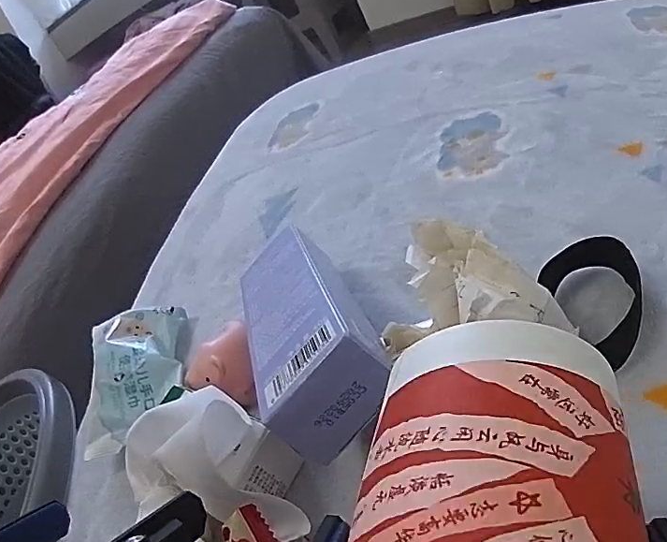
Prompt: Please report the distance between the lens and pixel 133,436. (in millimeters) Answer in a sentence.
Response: In this image, the depth of pixel 133,436 is roughly 245 millimeters.

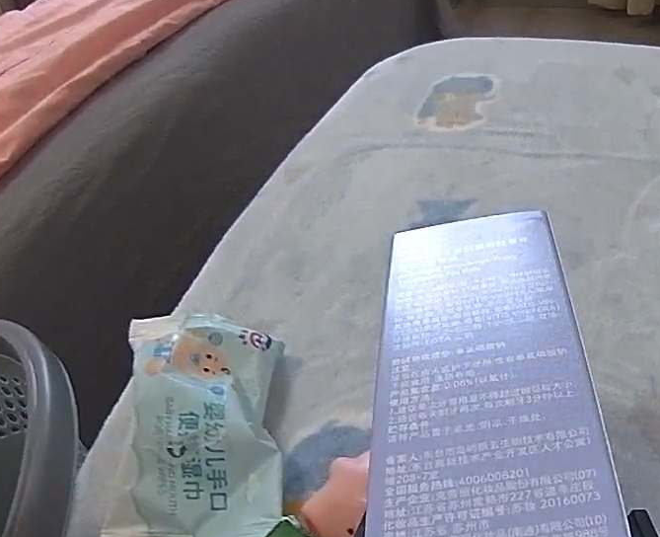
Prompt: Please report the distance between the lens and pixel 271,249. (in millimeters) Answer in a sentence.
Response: In this image, the depth of pixel 271,249 is roughly 327 millimeters.

